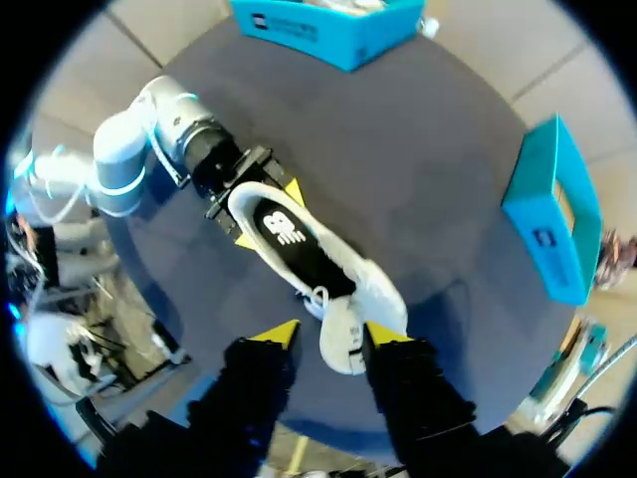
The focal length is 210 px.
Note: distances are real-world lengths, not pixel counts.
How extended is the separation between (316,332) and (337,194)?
0.222 metres

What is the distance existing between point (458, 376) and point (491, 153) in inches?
19.17

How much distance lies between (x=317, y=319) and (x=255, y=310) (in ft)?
0.336

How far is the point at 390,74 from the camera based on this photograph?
31.9cm

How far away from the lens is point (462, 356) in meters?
0.326

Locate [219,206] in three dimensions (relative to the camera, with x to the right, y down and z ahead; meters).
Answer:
(-0.158, -0.053, 0.258)

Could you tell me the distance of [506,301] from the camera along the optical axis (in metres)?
0.327

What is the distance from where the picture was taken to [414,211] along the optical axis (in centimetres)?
32.2

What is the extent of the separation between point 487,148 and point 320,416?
655 mm

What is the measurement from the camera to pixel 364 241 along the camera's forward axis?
1.052 ft

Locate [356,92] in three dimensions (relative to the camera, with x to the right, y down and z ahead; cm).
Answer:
(4.6, -28.9, 31.8)

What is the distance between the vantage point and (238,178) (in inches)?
9.99

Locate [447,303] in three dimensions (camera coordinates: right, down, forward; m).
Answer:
(0.205, 0.104, 0.324)

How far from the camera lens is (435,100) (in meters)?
0.321

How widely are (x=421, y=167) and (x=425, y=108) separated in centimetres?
14.2

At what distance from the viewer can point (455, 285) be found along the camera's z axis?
32.4 centimetres

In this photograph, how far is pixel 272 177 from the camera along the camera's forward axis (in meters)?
0.271

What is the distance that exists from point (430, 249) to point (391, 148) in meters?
0.182
